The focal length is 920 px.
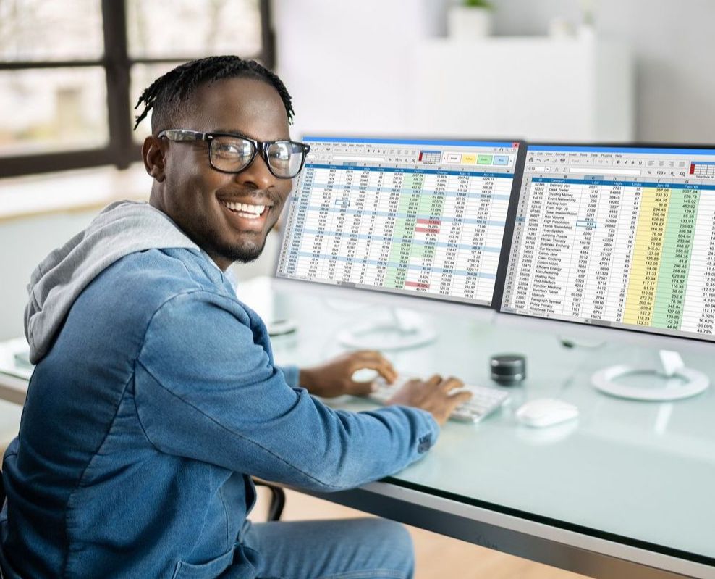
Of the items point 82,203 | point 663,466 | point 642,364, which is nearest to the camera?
point 663,466

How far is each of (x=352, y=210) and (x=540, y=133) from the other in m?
2.20

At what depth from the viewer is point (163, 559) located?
3.91ft

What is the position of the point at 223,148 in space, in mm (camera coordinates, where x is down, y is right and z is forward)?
(-204, -193, 1325)

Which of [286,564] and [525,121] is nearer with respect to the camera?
[286,564]

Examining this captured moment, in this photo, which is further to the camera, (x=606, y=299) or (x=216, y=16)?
(x=216, y=16)

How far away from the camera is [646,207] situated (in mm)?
1595

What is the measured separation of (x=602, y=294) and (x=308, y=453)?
2.19 ft

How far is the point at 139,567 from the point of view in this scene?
1.18 metres

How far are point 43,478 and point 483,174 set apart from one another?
98cm

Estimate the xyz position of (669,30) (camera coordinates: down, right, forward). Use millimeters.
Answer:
(-1095, 1317, 3883)

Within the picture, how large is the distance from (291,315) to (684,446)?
3.59ft

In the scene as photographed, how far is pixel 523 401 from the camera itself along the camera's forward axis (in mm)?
1658

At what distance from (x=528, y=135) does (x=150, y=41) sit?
167 centimetres

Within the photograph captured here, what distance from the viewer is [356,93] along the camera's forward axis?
4457 millimetres

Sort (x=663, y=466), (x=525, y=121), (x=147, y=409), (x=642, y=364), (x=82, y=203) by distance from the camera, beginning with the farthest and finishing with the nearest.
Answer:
1. (x=525, y=121)
2. (x=82, y=203)
3. (x=642, y=364)
4. (x=663, y=466)
5. (x=147, y=409)

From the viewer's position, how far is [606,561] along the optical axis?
1.17 m

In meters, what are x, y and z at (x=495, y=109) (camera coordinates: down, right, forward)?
(-0.78, 0.60, 3.97)

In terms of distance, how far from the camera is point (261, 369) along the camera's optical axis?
120 centimetres

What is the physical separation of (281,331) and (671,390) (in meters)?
0.87

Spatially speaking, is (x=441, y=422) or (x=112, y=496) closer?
(x=112, y=496)

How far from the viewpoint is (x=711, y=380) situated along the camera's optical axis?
5.73 feet

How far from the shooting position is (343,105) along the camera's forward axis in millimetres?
4500
